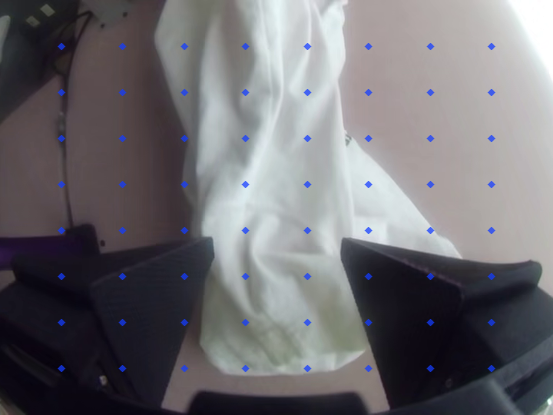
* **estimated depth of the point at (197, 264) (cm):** 10
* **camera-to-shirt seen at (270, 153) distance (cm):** 15
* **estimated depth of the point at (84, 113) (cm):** 24
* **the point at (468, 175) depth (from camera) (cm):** 22
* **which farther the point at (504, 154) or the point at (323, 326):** point at (504, 154)
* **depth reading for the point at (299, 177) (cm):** 15
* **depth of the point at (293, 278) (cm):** 14
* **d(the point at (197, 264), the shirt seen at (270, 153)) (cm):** 8
